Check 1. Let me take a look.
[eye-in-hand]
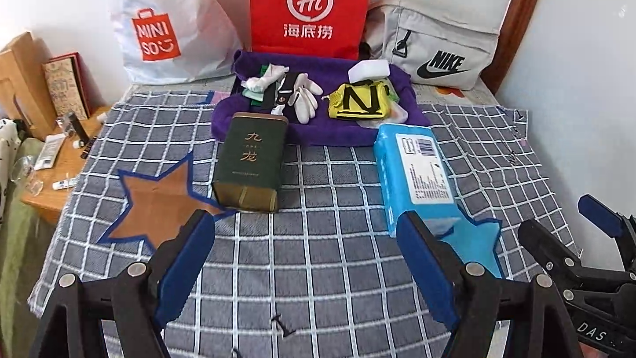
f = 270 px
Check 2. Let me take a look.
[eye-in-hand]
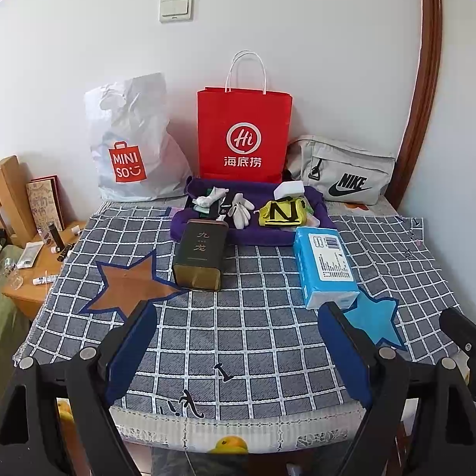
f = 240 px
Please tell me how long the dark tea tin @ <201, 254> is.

Around 13.0 centimeters

